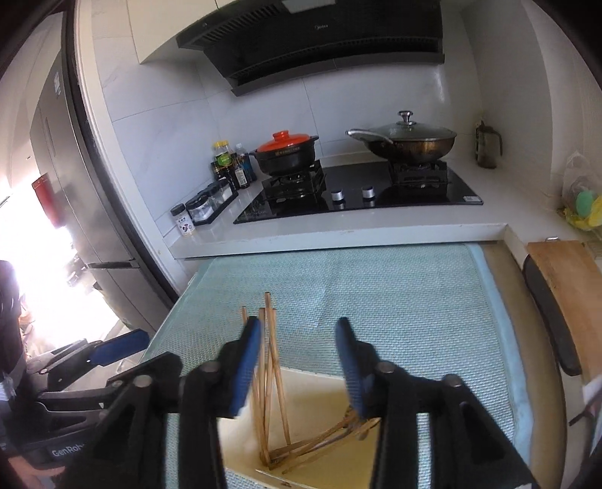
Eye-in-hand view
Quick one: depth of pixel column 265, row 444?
8.1 inches
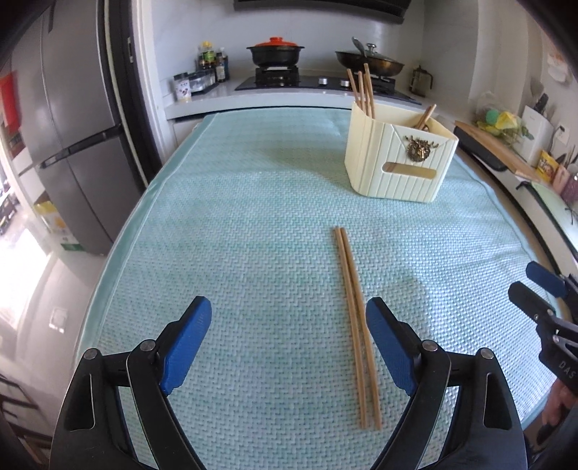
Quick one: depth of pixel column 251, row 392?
6.2 inches
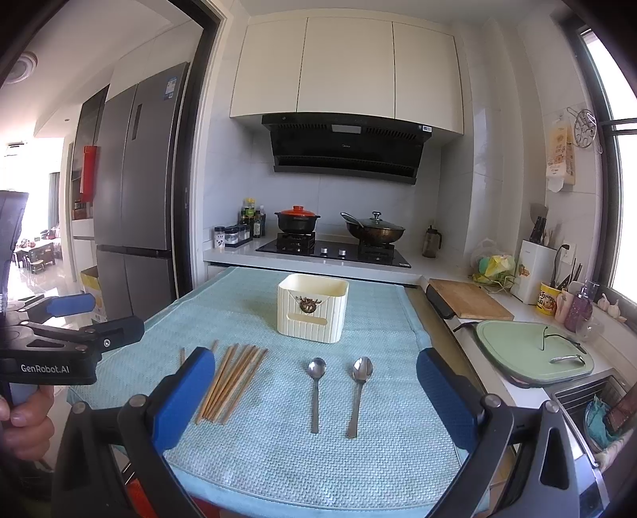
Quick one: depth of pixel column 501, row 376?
13.4 inches
